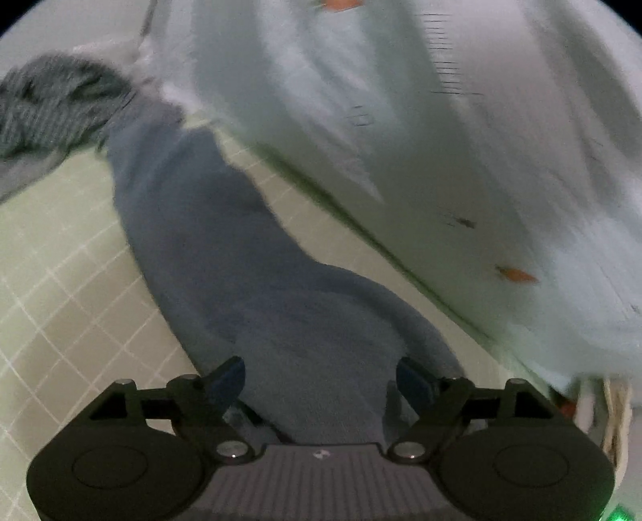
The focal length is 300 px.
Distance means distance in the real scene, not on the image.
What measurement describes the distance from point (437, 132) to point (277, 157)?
0.28 m

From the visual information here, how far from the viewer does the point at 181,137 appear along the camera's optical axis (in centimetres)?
38.1

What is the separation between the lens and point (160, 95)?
0.47 meters

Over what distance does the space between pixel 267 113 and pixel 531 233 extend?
42.9cm

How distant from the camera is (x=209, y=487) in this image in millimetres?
48

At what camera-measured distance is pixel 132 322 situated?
0.24 m

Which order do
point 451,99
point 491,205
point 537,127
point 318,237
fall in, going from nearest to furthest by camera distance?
point 537,127 < point 451,99 < point 491,205 < point 318,237

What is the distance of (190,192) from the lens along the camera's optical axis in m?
0.34

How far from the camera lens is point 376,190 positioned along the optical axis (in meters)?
0.41

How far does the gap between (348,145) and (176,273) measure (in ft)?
0.93

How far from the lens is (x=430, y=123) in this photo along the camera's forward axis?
1.009ft

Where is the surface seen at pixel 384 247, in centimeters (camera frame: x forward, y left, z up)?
(48.2, -10.3, 7.9)

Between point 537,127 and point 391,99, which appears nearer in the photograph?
point 537,127

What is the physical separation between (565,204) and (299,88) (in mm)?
392

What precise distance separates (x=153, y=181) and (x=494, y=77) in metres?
0.42

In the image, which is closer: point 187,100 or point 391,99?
point 391,99

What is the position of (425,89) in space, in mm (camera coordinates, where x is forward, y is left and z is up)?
(282, -124, 245)

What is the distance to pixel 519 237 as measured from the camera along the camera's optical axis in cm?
33.2

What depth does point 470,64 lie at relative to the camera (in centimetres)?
22.7

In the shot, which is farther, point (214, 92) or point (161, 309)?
point (214, 92)

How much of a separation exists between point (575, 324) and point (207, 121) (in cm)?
75.2

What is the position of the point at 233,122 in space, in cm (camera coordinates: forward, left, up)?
(46.9, 15.9, 31.7)

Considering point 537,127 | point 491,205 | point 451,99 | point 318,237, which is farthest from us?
point 318,237
